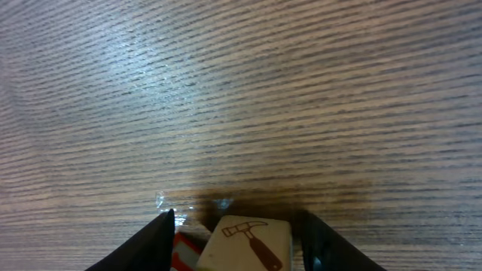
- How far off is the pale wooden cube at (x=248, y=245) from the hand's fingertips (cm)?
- 1.1 cm
